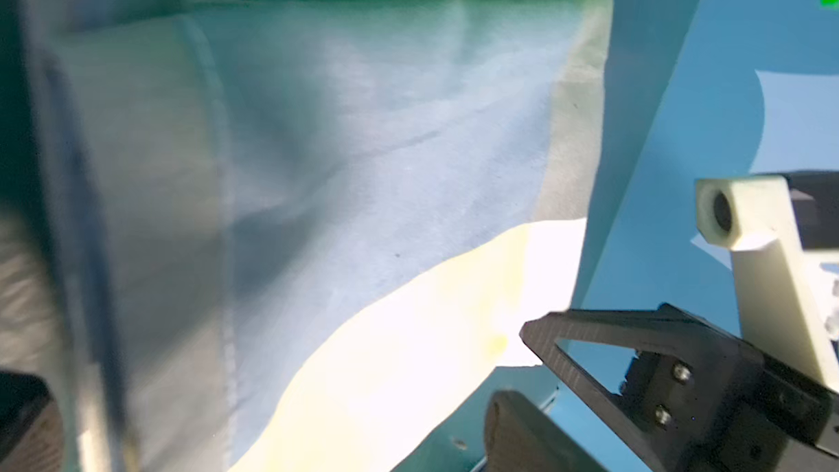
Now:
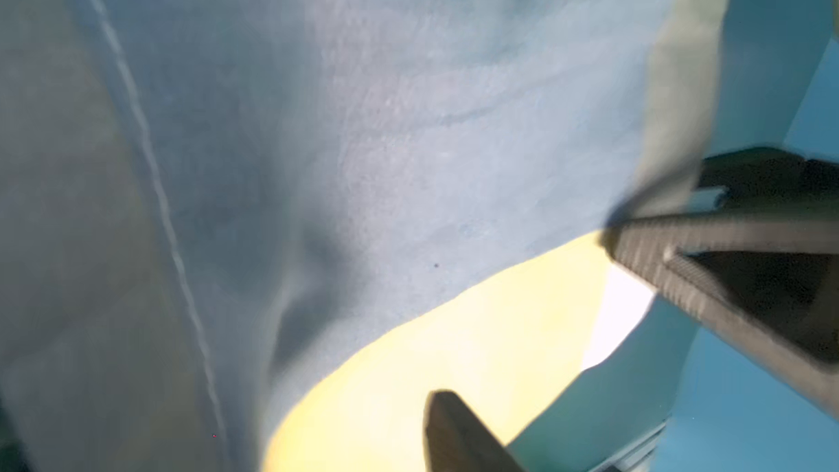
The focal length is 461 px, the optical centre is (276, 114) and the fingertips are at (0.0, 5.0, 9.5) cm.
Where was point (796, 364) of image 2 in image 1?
[627, 423]
